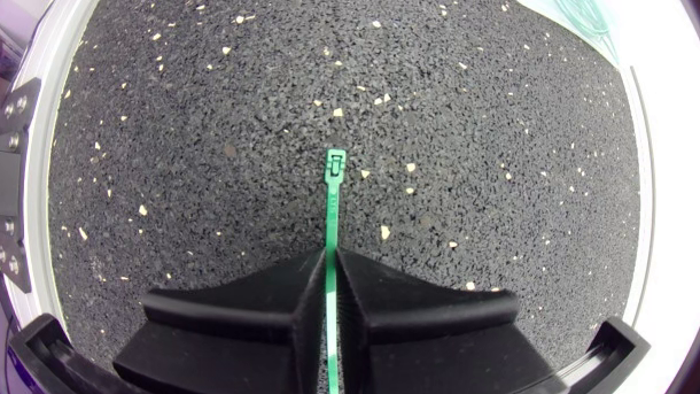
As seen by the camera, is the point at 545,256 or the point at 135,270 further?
the point at 545,256

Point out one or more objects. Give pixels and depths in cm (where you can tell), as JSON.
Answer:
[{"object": "thin green plastic cable tie", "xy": [334, 203]}, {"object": "black speckled mat", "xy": [208, 106], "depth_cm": 10.9}]

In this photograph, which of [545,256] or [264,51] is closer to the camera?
[264,51]

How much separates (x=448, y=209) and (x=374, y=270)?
0.067 metres

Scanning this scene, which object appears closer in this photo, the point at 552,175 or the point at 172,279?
the point at 172,279

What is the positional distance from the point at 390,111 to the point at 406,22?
6.0 centimetres

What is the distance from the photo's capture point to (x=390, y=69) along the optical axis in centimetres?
12.1

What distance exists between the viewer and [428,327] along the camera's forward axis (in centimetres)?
3.8

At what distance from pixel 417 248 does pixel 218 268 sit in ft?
0.312

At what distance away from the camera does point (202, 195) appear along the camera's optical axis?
0.356 feet

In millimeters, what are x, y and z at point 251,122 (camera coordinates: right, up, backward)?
(-45, 35, -112)

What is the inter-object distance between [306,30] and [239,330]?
0.135m

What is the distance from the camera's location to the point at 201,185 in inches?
4.27

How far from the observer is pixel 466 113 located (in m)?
0.126

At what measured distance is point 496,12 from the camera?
13.4 cm

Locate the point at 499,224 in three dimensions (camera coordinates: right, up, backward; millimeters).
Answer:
(84, -16, -128)

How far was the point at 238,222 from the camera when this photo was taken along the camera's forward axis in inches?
4.36

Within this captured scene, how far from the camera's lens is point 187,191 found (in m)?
0.107
